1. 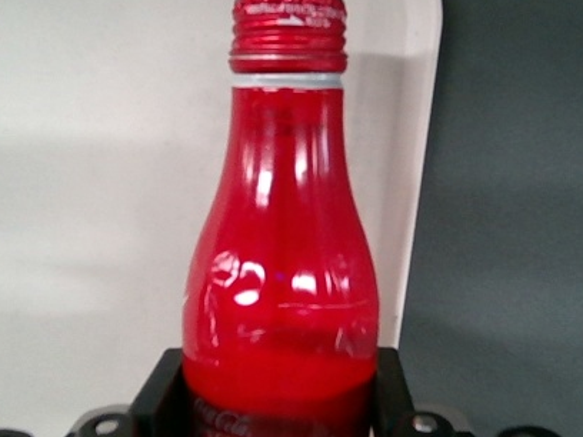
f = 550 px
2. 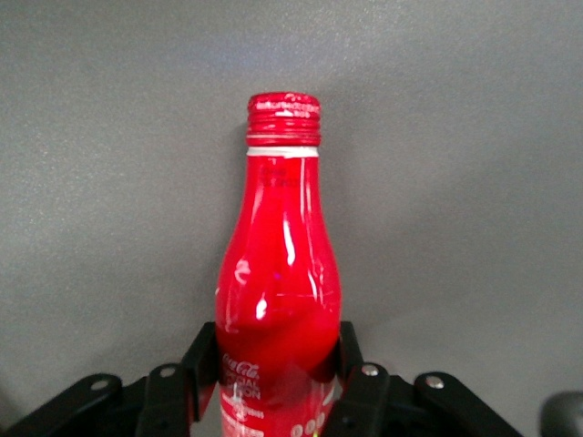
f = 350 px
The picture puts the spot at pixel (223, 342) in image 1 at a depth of 0.121 metres.
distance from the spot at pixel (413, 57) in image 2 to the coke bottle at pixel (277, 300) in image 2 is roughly 0.124 metres
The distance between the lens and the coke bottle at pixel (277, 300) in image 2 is 0.114 metres.
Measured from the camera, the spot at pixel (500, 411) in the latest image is 0.197 metres away.
